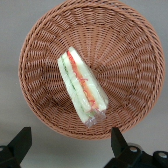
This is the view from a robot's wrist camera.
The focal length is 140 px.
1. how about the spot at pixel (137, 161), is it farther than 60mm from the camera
yes
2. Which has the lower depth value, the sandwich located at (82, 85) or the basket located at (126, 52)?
the sandwich
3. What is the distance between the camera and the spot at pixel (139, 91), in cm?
30.9cm
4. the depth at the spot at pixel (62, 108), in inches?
13.4in
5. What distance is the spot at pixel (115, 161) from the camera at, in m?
0.084m
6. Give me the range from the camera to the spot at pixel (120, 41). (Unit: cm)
29.3cm
